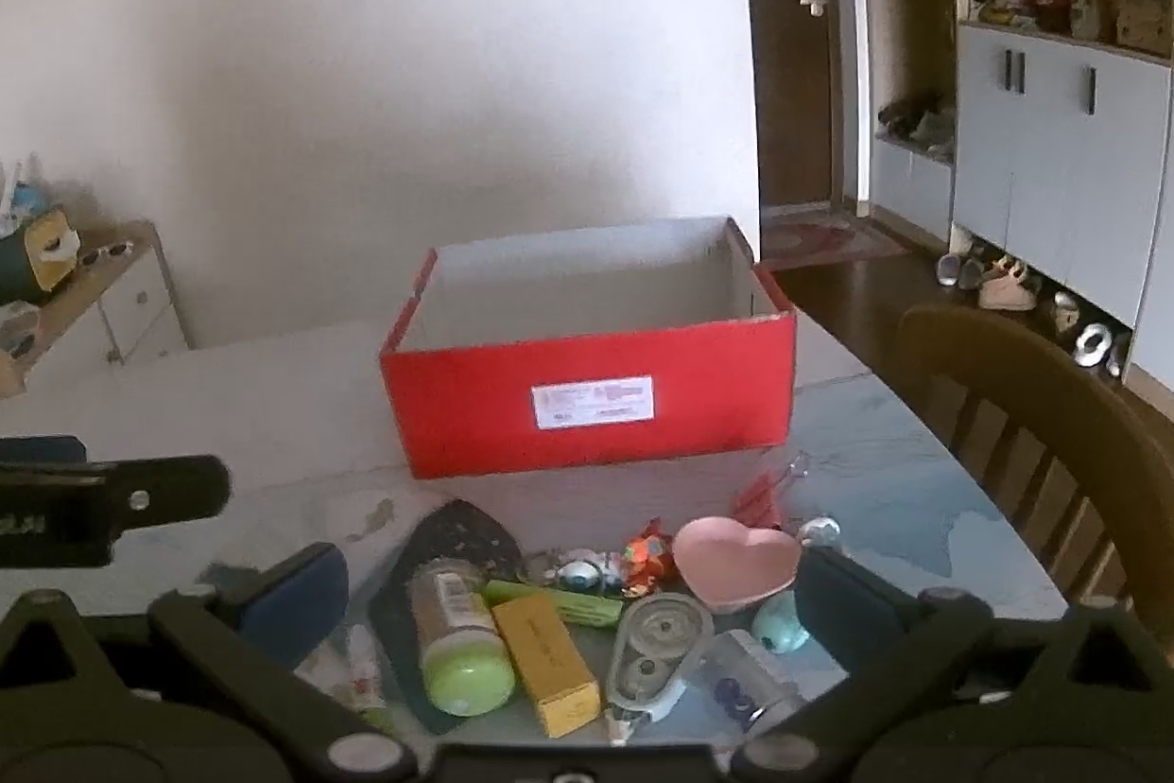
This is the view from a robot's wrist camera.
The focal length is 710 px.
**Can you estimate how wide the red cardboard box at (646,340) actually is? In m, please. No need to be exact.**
Just about 0.26 m.

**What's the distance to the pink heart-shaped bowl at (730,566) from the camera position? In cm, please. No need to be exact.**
37 cm from the camera.

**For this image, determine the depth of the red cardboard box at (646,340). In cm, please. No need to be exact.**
It's roughly 43 cm from the lens.

